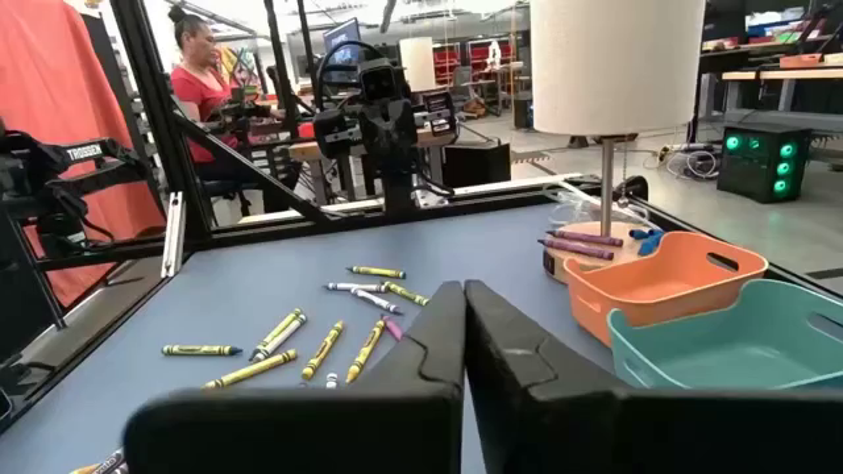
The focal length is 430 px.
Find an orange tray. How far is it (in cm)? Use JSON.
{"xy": [704, 289], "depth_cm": 32.4}
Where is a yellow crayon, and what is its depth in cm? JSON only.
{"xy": [314, 362], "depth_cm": 38.7}
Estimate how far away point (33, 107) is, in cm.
210.5
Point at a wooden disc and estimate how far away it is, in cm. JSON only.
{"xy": [622, 256], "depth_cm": 45.4}
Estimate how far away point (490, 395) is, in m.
0.078
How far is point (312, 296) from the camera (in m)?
0.525
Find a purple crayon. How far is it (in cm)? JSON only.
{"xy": [557, 244], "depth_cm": 49.5}
